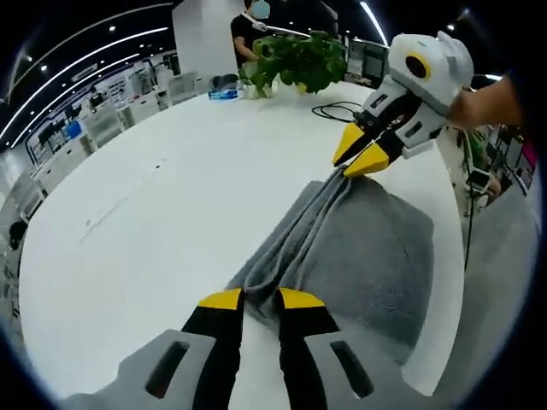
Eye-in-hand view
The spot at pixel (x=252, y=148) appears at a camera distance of 35 cm.
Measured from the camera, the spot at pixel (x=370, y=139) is 16 cm away.
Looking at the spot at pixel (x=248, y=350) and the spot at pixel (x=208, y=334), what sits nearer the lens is the spot at pixel (x=208, y=334).
